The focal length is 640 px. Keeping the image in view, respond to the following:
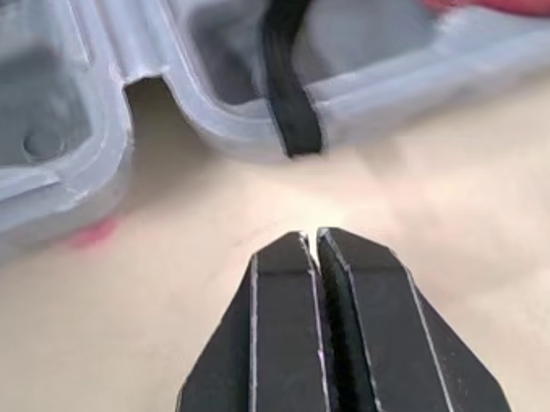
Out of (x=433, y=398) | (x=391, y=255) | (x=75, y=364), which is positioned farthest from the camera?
(x=75, y=364)

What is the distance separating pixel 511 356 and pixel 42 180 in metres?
0.087

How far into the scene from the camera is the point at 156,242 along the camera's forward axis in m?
0.118

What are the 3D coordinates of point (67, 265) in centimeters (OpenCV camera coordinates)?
(-3.8, 1.1, 11.6)

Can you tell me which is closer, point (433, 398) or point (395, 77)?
point (433, 398)

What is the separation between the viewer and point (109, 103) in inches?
4.48

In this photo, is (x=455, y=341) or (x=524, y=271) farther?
(x=524, y=271)

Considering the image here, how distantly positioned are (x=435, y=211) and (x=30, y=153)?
0.080 m

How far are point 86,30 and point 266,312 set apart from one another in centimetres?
7.5

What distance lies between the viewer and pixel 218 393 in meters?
0.063

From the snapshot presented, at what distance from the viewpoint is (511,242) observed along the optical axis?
11.8cm

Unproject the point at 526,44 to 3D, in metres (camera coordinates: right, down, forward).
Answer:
(0.046, -0.030, 0.119)

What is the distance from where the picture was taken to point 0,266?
115mm

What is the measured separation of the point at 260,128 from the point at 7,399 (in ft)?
0.210

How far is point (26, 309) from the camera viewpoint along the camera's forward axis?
11.3 centimetres

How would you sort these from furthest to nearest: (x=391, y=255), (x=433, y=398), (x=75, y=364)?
(x=75, y=364) > (x=391, y=255) > (x=433, y=398)

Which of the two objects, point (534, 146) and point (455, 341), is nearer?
point (455, 341)

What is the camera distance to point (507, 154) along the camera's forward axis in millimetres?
124

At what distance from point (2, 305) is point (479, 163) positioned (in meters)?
0.093

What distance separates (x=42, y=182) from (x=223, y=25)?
0.159 feet

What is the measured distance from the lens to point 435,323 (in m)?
0.070

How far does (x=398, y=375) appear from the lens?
63 millimetres

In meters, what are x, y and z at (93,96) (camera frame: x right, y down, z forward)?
(-0.033, -0.020, 0.115)
